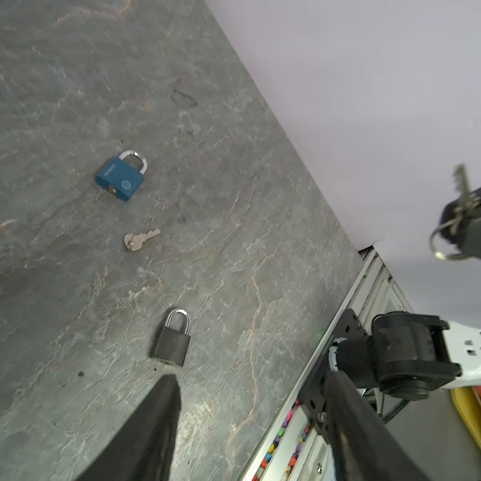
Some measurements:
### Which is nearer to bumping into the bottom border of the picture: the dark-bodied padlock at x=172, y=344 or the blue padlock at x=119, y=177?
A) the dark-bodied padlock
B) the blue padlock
A

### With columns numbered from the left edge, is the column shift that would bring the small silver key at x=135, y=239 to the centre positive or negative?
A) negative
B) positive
B

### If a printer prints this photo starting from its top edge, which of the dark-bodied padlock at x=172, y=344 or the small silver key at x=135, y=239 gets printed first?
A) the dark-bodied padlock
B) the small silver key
B

